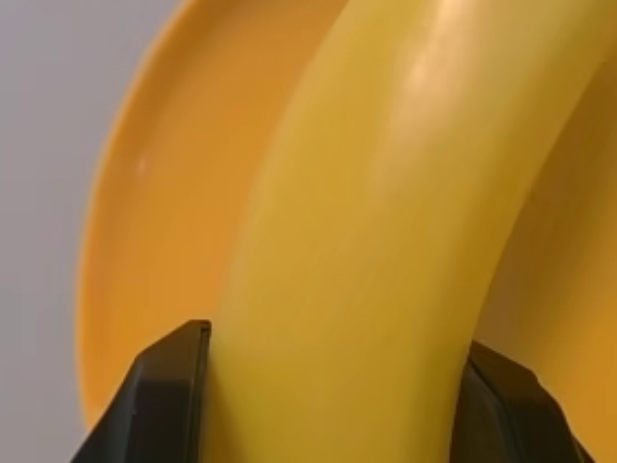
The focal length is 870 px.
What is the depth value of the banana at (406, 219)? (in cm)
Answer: 9.9
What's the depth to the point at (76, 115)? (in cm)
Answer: 22.0
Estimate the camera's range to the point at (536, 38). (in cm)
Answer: 10.3
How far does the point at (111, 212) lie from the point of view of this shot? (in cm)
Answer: 20.5
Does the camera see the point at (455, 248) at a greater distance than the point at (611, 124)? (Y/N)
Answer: N
